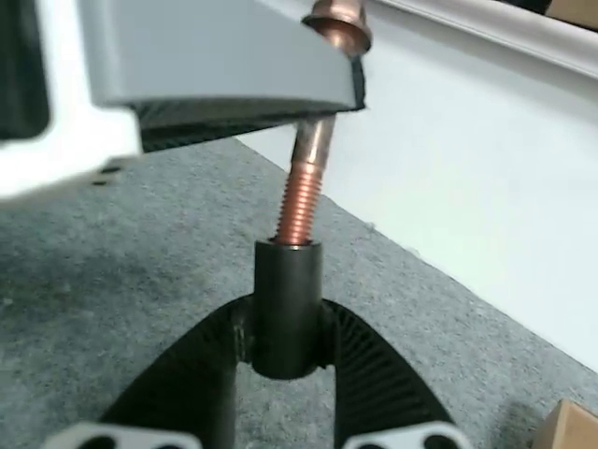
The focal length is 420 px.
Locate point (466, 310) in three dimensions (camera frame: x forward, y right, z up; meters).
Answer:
(0.434, 0.161, -0.087)

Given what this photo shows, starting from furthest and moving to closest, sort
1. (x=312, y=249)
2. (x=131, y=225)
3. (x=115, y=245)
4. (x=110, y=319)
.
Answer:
(x=131, y=225) > (x=115, y=245) > (x=110, y=319) > (x=312, y=249)

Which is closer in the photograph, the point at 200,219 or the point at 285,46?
the point at 285,46

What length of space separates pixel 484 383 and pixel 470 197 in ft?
0.649

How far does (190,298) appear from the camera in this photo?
31.3 centimetres

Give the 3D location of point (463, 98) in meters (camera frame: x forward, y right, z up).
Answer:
(0.441, 0.160, 0.132)

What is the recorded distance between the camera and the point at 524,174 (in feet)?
1.383

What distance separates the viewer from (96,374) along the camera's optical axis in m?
0.236

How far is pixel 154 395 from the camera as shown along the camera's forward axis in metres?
0.083

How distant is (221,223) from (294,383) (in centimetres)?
19.4

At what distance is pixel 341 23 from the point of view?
0.380 feet

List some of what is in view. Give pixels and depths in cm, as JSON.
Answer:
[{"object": "dark sleeve", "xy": [286, 304], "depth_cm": 11.4}, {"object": "copper bolt", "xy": [307, 179], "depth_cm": 12.1}]

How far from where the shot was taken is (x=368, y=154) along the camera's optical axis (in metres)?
0.521

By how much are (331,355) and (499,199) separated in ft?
1.253

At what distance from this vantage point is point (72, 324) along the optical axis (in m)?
0.260

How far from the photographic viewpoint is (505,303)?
1.502ft

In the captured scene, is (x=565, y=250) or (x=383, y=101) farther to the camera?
(x=383, y=101)

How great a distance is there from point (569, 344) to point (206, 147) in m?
0.493
